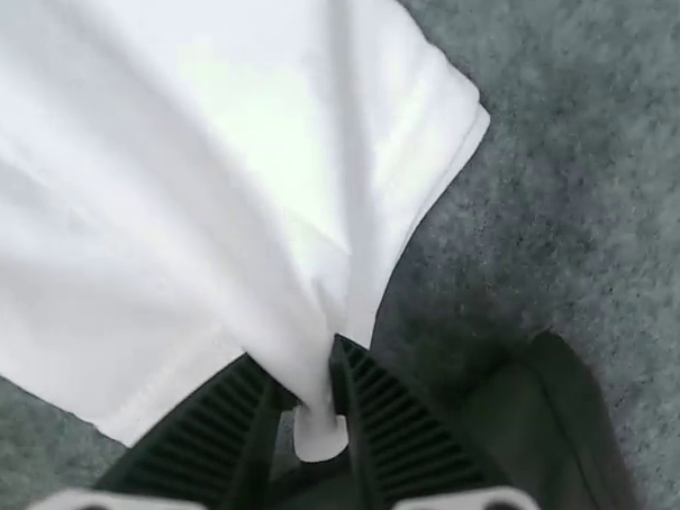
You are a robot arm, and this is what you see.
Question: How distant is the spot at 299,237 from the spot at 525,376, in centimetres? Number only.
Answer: 8.7

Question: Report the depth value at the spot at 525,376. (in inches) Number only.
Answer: 6.4

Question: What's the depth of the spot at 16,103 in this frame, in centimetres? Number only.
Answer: 12.7

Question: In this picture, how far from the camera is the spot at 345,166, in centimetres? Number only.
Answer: 14.3

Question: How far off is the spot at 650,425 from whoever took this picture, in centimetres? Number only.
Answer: 22.2

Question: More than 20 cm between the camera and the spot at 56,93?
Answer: No

